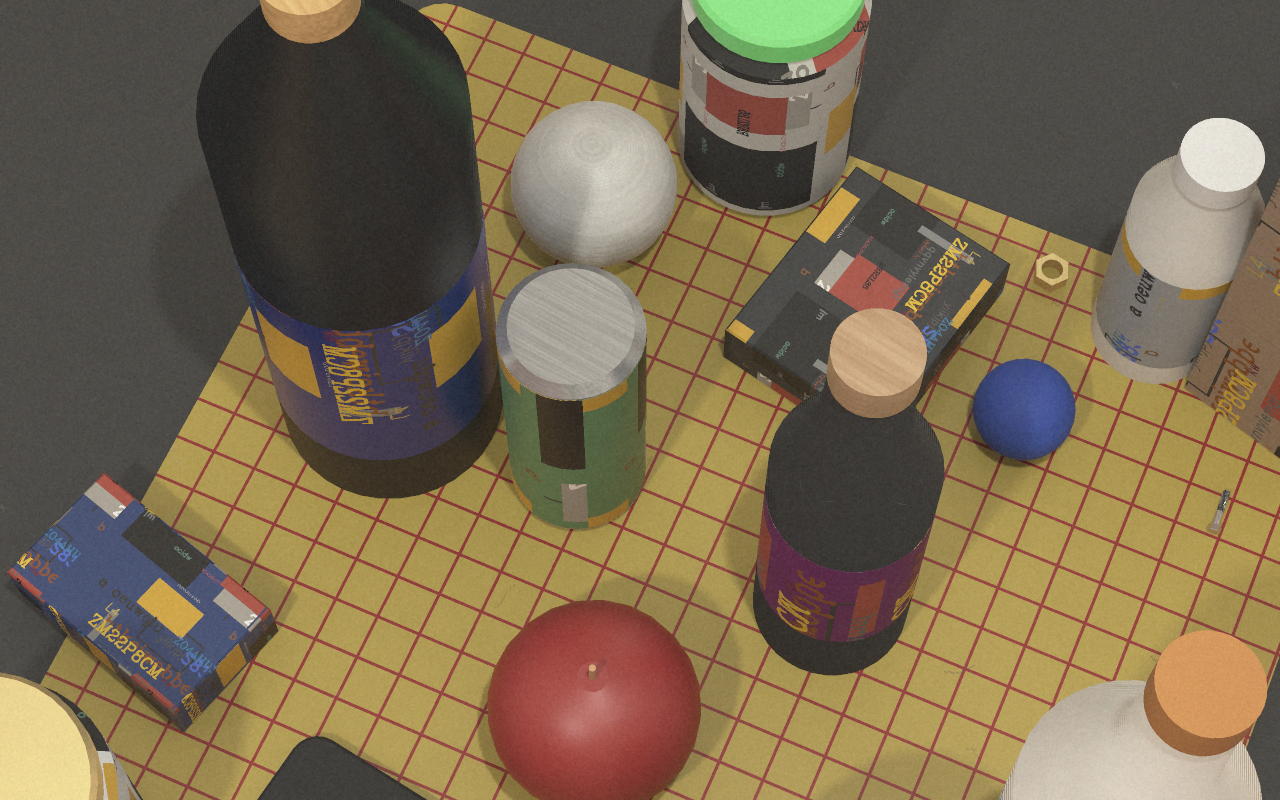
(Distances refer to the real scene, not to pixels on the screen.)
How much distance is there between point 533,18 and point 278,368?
242 mm

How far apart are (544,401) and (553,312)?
1.24 inches

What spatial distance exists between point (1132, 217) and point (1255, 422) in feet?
0.374

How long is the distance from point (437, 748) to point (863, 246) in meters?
0.260

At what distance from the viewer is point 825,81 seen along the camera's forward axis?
1.019 metres

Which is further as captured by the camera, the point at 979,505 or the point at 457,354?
the point at 979,505

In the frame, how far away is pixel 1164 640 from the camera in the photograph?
40.97 inches

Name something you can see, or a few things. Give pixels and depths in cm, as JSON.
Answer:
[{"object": "bottle", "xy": [1179, 253], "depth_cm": 98.9}, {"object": "bolt", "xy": [1219, 514], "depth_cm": 105.7}]

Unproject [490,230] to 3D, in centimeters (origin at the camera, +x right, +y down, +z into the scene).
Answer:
(-6.1, -7.0, 111.2)

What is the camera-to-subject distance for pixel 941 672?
103.5cm

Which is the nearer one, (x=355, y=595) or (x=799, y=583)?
(x=799, y=583)

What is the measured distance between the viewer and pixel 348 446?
1.018 m

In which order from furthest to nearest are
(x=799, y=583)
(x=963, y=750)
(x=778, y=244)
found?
(x=778, y=244) > (x=963, y=750) > (x=799, y=583)

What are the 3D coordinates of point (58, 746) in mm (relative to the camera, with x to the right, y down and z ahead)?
(-193, 115, 898)

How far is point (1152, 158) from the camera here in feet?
3.700

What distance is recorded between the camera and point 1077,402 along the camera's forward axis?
42.55 inches

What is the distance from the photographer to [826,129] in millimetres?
1056

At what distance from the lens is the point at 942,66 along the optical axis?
114.5cm
